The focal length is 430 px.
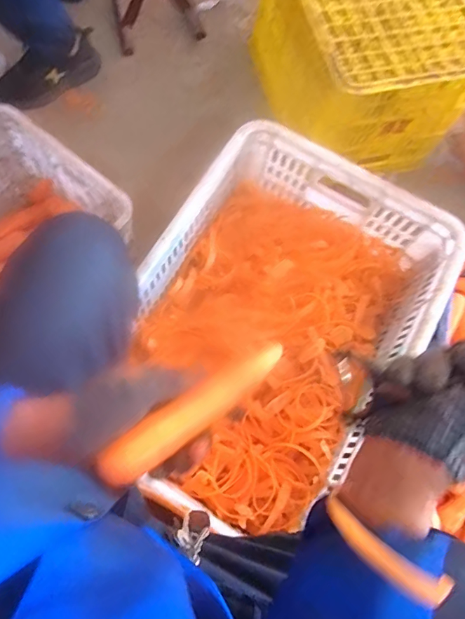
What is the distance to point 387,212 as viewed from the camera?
0.79 m

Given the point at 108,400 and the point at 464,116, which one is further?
the point at 464,116

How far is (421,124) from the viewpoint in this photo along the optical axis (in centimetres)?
102.3

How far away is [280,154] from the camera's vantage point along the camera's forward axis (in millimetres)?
804

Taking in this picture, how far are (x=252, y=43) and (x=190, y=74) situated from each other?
0.20 meters

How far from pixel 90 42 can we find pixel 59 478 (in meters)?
1.17

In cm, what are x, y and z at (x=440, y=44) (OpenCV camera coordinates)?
(42.1, -54.3, 93.4)

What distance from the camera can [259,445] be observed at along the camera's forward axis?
0.69 meters

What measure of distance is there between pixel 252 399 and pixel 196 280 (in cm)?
23.7

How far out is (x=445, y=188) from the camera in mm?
1202

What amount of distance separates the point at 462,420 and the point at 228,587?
26.5cm

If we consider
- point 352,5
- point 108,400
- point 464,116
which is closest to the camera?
point 108,400

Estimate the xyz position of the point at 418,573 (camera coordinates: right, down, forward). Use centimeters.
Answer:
(11.8, 17.0, 28.6)

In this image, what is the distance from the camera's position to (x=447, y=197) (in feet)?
3.97

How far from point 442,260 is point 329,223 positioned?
207 mm

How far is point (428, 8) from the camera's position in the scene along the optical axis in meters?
0.97

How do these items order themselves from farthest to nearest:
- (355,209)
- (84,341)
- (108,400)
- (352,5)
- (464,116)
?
(464,116) > (352,5) > (355,209) > (84,341) > (108,400)

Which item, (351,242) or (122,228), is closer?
(122,228)

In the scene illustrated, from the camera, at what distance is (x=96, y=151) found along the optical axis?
3.476 ft

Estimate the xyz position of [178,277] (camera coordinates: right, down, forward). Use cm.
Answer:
(-10.3, -5.8, 79.0)

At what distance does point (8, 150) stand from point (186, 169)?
1.399ft

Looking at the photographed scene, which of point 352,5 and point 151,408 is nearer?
point 151,408

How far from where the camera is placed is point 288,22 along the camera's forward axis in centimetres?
107.4
